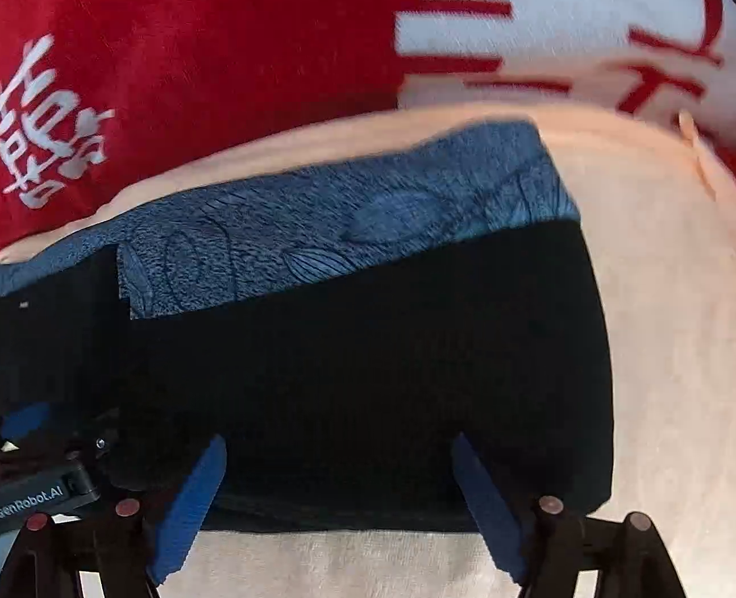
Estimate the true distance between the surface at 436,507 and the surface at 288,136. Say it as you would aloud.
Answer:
twenty-six centimetres
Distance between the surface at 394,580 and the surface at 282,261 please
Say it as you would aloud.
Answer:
seventeen centimetres
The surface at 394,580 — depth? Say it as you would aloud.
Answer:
thirteen centimetres
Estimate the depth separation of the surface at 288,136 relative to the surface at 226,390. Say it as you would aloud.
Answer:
ten centimetres
